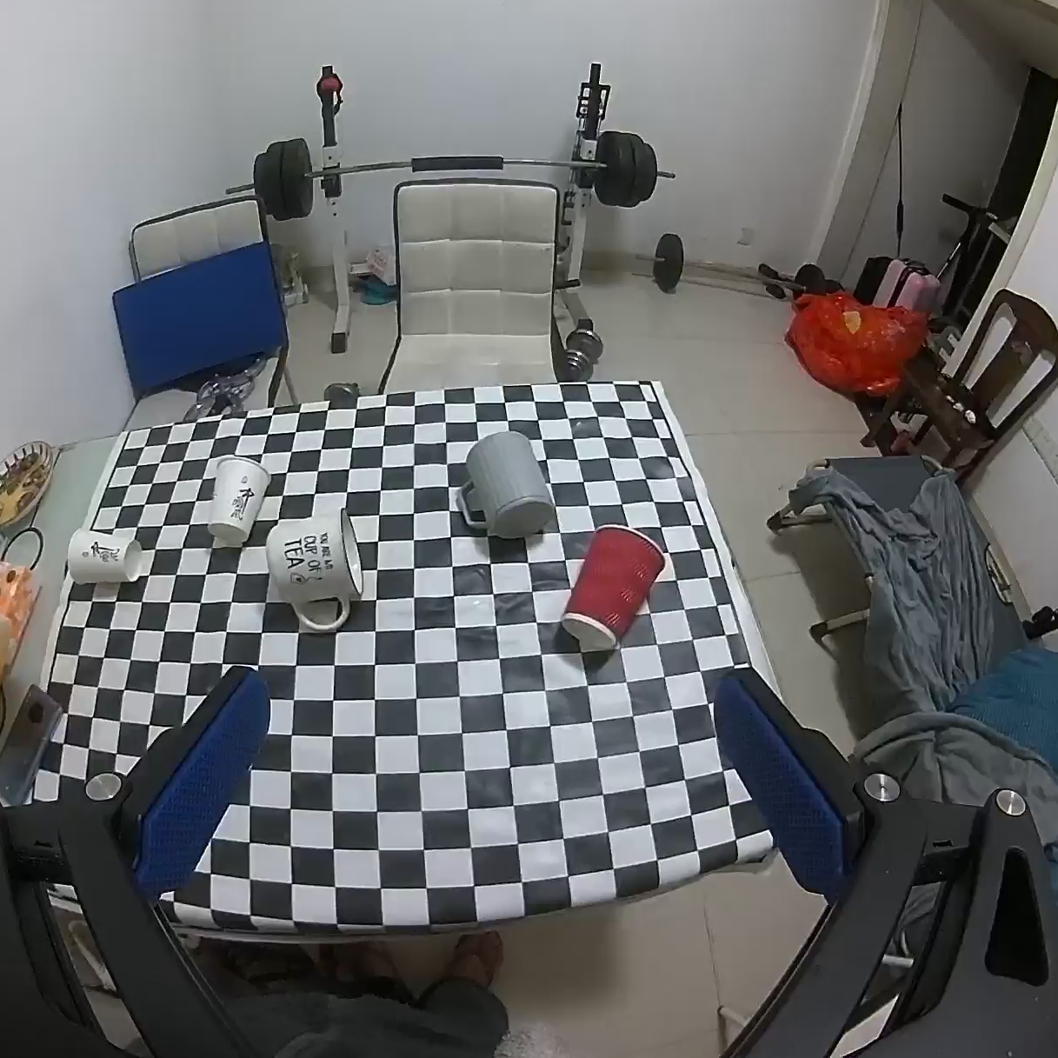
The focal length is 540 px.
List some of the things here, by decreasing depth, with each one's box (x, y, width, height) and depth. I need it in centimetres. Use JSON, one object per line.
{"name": "pink suitcase", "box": [875, 259, 65, 54], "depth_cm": 187.8}
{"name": "red plastic bag", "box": [787, 293, 141, 103], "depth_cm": 184.1}
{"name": "barbell", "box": [228, 131, 448, 89], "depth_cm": 166.2}
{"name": "white chair", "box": [381, 178, 178, 214], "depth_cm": 123.9}
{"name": "blue board", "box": [113, 242, 175, 155], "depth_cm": 118.5}
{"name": "white chair", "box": [125, 195, 174, 234], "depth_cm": 113.1}
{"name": "white paper cup", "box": [208, 456, 62, 91], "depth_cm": 60.9}
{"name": "gray mug", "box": [456, 431, 100, 107], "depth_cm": 59.8}
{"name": "red paper cup", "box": [562, 525, 103, 127], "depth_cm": 54.5}
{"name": "white paper cup", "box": [67, 529, 81, 54], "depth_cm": 53.8}
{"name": "white mug", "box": [267, 509, 96, 124], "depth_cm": 52.5}

